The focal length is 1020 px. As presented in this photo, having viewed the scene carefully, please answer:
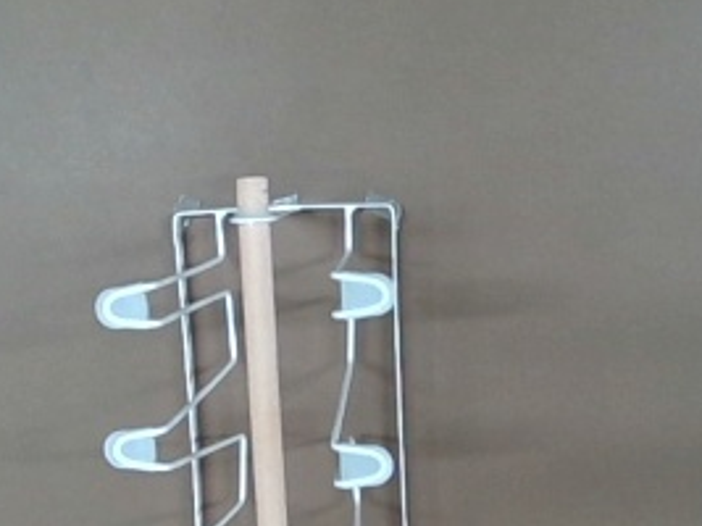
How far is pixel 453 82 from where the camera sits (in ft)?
2.005

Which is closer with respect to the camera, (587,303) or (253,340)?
(253,340)

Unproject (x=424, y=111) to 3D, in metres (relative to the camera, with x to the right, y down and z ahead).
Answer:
(0.043, -0.088, 0.613)

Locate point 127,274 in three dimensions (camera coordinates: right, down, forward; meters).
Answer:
(-0.136, 0.008, 0.623)

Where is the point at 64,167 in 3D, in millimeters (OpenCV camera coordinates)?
(-172, -57, 620)

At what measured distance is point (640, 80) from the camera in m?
0.608

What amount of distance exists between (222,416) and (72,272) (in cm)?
12.7

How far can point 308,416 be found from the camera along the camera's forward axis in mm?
626

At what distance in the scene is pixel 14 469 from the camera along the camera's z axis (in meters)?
0.632

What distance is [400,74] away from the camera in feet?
2.008

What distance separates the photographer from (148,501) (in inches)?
24.86

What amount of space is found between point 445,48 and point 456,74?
16 mm

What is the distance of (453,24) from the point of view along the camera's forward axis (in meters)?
0.609

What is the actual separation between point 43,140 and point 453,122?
9.63 inches

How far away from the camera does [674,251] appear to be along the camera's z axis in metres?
0.614

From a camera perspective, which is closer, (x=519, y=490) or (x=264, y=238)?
(x=264, y=238)

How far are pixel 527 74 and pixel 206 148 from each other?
0.194 m

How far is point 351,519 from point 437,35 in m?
0.297

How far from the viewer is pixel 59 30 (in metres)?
0.616

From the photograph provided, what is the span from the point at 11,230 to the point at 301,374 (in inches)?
7.73

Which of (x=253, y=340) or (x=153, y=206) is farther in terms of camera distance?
(x=153, y=206)
